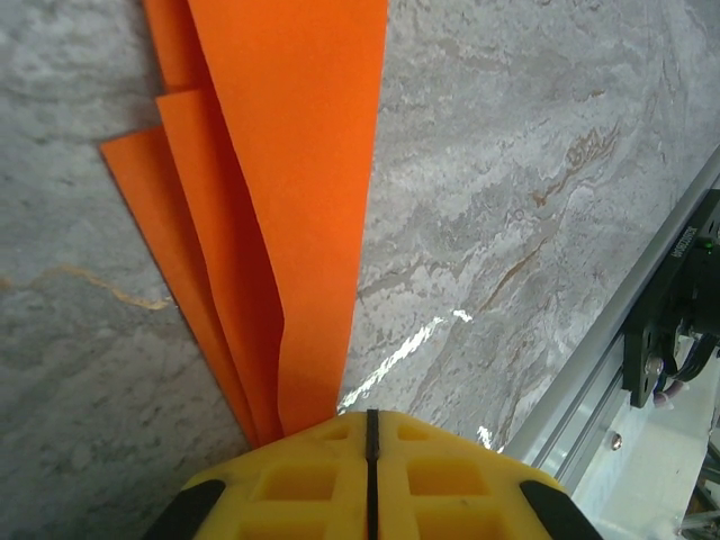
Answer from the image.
Camera-to-sheet at (x=298, y=169) range?
0.071 m
Which one is farther, camera-wise: the point at (x=609, y=113) or the point at (x=500, y=272)?
the point at (x=609, y=113)
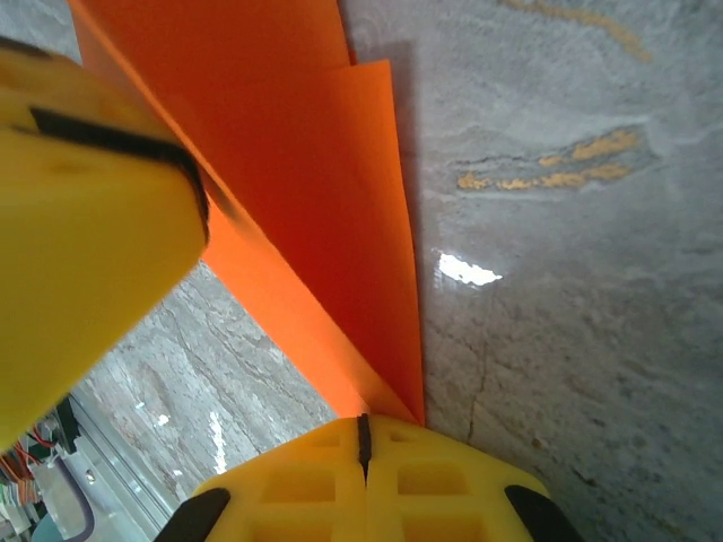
Camera-to-counter at (x=565, y=226) range?
0.056 m
Which one is farther, camera-wise: the point at (x=267, y=355) or the paper at (x=328, y=203)?
the point at (x=267, y=355)
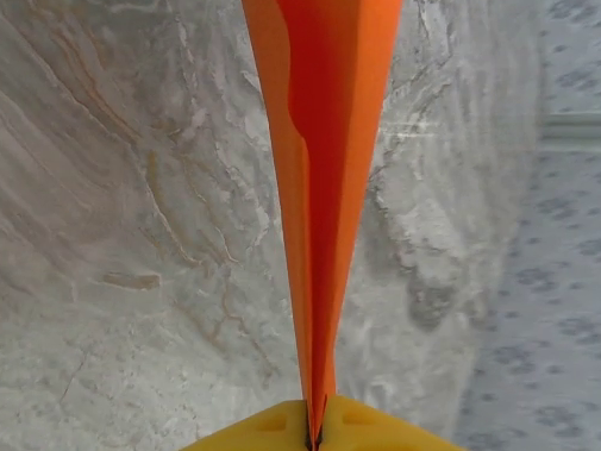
Camera-to-point at (x=50, y=146) range?
0.152 m
Which one is farther, camera-wise: the point at (x=545, y=356) or the point at (x=418, y=36)?
the point at (x=545, y=356)
